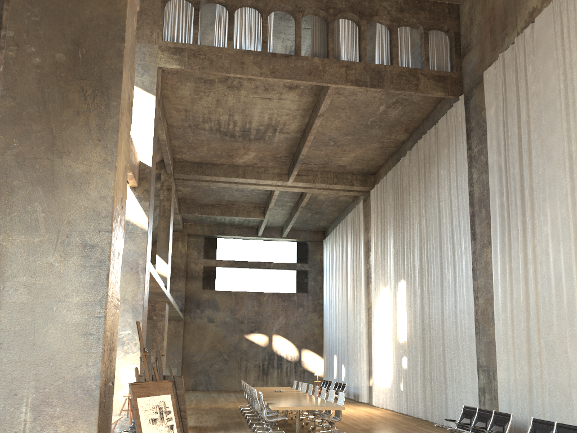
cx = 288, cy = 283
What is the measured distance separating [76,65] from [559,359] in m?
8.84

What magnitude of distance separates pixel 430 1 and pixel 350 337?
13.7m

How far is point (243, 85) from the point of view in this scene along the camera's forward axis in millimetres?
13948

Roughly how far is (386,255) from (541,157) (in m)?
8.82

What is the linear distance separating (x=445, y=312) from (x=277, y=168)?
379 inches

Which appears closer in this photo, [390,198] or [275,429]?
[275,429]

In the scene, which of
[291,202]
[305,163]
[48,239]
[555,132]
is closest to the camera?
[48,239]

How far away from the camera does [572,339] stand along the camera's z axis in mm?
8696

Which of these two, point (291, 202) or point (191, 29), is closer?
point (191, 29)

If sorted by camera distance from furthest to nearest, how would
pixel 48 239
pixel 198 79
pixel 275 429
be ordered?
pixel 198 79, pixel 275 429, pixel 48 239

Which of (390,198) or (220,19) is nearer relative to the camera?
(220,19)

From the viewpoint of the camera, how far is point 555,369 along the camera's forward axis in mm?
9110

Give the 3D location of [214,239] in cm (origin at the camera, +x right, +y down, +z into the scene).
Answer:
(-426, -252, 2868)

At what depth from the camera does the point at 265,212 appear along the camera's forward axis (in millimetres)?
24616

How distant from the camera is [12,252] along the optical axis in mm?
4433

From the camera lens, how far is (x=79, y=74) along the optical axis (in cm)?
477

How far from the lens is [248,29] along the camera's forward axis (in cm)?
1296

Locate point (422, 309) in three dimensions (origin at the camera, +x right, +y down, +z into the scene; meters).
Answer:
(4.05, 0.78, 14.93)

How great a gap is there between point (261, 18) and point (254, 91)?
1.89 metres

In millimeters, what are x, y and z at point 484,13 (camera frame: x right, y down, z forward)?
(4896, -6734, 12346)

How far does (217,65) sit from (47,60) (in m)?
8.31

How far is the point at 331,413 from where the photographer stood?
40.0 ft

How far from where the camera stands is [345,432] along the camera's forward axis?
1233 cm
